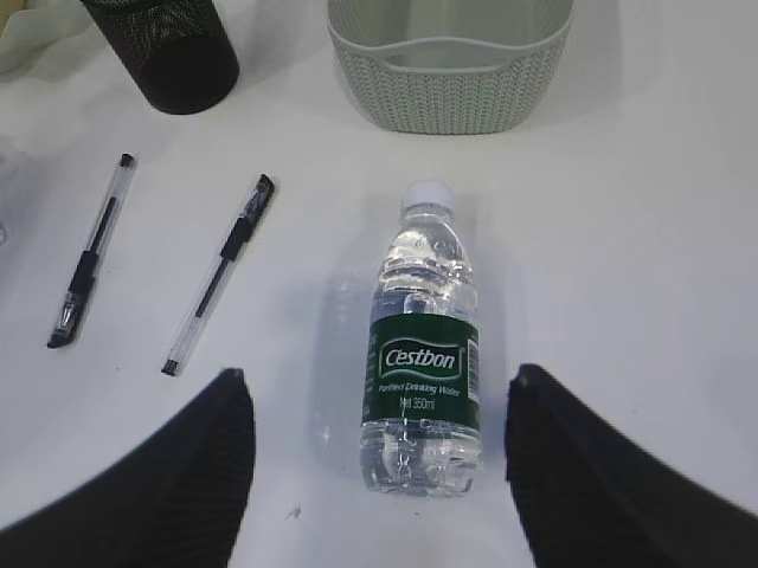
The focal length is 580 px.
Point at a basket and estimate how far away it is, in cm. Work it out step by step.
Pixel: (450, 71)
Opposite edges: (340, 67), (556, 67)
Span in pixels = 556 − 340 = 216 px
Physical span ≈ 13.3 cm
Distance from the camera = focal length × physical span ÷ span in pixels = 580 × 13.3 ÷ 216 = 35.7 cm
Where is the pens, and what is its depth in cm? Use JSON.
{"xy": [89, 253], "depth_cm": 39.8}
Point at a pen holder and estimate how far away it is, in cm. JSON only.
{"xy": [167, 49], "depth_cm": 40.6}
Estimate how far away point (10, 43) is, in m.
0.46
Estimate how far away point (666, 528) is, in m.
0.07
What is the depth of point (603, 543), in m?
0.07
